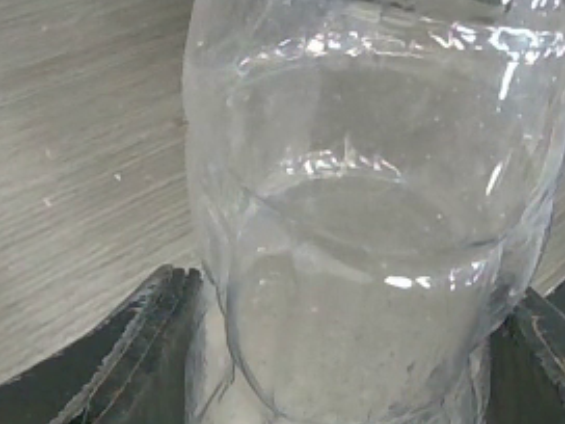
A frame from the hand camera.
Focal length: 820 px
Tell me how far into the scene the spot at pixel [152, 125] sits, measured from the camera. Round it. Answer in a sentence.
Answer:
The photo places the spot at pixel [152, 125] at a depth of 40 centimetres.
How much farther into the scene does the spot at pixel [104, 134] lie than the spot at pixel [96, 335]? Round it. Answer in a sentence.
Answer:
The depth gap between the spot at pixel [96, 335] and the farther spot at pixel [104, 134] is 27 centimetres.
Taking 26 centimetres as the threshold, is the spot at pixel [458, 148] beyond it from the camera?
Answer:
No.
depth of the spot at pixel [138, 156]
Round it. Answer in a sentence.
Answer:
The estimated depth of the spot at pixel [138, 156] from the camera is 39 centimetres.
